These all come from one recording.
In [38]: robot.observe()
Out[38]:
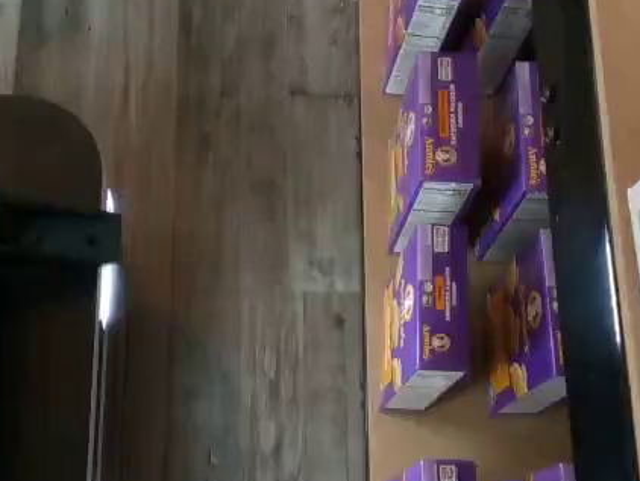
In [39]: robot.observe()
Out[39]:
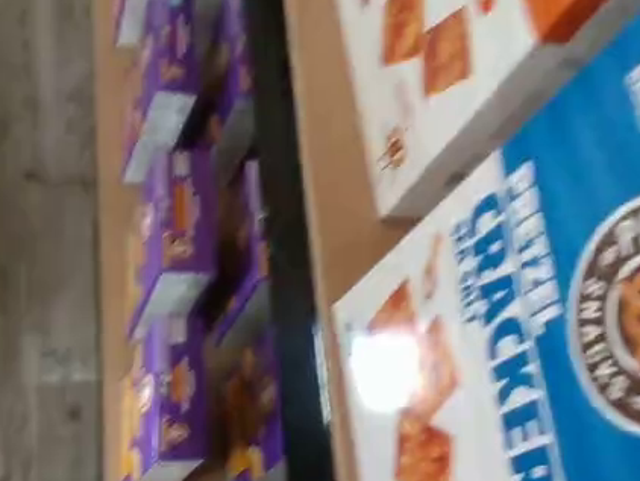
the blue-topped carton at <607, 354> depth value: 0.229 m
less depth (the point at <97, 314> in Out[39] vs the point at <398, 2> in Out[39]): the point at <398, 2> in Out[39]
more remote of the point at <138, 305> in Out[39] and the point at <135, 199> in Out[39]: the point at <135, 199> in Out[39]
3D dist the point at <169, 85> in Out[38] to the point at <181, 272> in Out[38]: 0.238 m
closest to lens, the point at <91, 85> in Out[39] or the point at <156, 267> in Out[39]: the point at <156, 267> in Out[39]
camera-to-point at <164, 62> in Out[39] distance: 0.976 m
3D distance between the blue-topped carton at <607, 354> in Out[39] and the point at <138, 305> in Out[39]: 0.785 m
